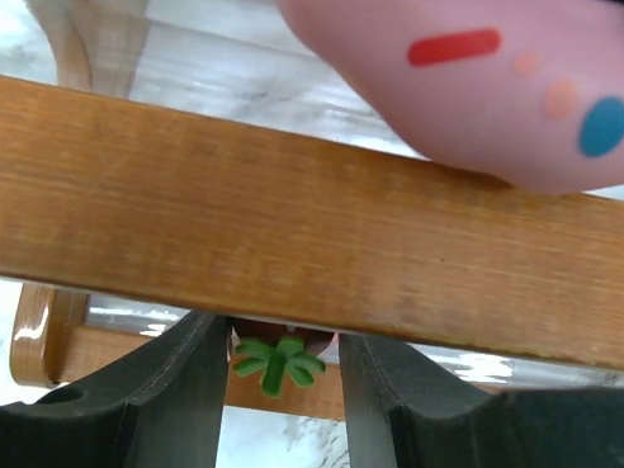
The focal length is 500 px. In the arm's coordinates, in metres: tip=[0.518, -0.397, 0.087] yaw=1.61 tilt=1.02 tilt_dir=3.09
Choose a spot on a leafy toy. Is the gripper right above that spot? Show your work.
Leafy toy: at (274, 369)
Spot straight below the gripper: (283, 302)
Error right in the picture ≈ -0.004 m
Error up in the picture ≈ -0.019 m
Picture right, in the arm's axes = (cos(yaw), sin(yaw)) = (cos(1.61), sin(1.61)) = (-0.039, 0.999)
Picture up, in the arm's axes = (-sin(yaw), cos(yaw)) = (-0.999, -0.039)
Move = error right × picture right + error up × picture up = -0.004 × (-0.039, 0.999) + (-0.019) × (-0.999, -0.039) = (0.019, -0.003) m
Goal = tip + move = (0.518, -0.397) + (0.019, -0.003) = (0.537, -0.400) m
Length of the move = √(0.019² + (-0.003)²) = 0.019 m
Lined up (within 0.02 m)? 0.019 < 0.02, so yes
